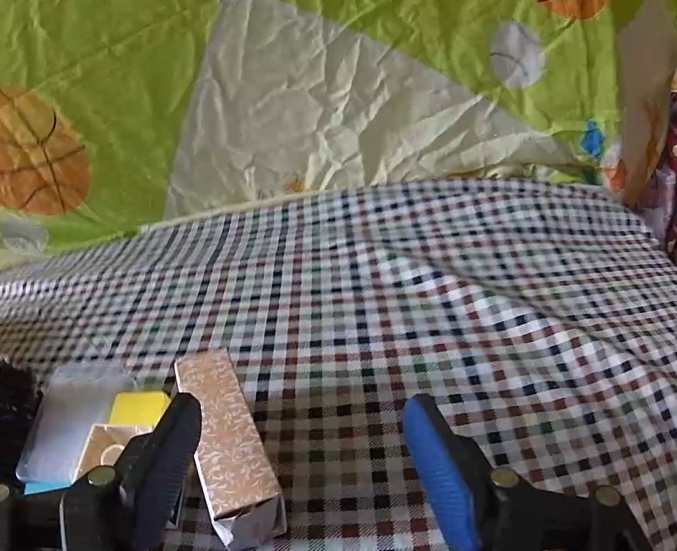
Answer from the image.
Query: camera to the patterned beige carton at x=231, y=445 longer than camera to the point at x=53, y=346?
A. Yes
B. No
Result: B
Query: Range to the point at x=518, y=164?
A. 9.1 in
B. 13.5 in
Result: B
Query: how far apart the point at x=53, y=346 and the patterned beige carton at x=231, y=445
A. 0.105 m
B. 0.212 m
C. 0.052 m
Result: B
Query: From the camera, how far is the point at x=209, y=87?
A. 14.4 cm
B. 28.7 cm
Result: B
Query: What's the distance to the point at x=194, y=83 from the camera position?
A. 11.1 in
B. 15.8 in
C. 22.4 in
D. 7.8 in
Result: A
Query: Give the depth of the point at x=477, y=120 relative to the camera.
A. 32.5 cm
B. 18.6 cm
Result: A
